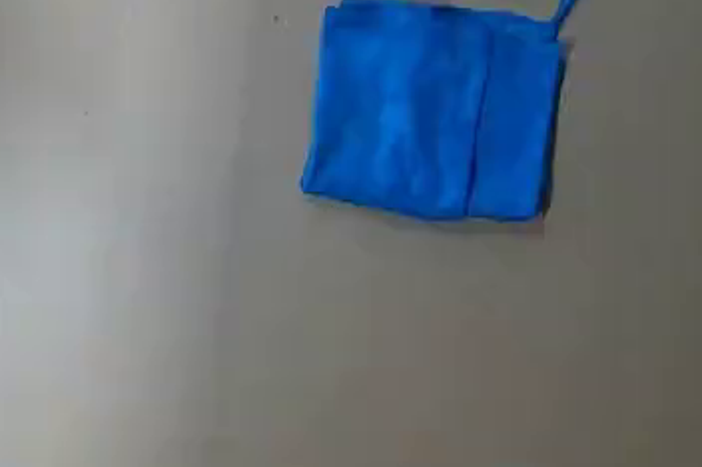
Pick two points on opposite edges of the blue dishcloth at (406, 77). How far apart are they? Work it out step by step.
Physical size ≈ 17.3 cm
Opposite edges: (319, 65), (556, 98)
Size in the image = √((556 − 319)² + (98 − 65)²) = 239 px
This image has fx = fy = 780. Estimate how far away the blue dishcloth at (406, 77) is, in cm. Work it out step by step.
Distance = focal length × physical size ÷ size in the image = 780 × 17.3 ÷ 239 = 56.5 cm
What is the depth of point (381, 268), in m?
0.581
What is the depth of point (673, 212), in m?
0.570
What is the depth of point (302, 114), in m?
0.567
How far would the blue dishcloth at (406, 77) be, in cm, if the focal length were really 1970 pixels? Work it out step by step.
Distance = focal length × physical size ÷ size in the image = 1970 × 17.3 ÷ 239 = 142.6 cm
